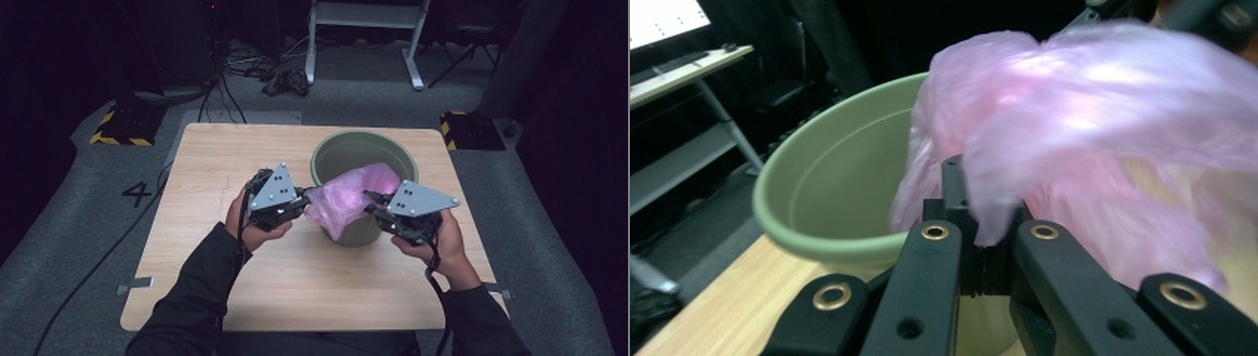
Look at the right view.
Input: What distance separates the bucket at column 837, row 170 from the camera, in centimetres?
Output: about 30.3 centimetres
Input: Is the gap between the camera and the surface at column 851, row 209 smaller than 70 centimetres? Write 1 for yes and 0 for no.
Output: 1
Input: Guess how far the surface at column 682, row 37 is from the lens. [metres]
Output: about 1.652 metres
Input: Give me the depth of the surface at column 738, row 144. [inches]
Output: about 74.1 inches
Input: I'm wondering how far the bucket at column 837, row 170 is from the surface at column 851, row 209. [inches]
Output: about 1.6 inches
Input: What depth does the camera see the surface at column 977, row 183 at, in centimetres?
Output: about 9.6 centimetres
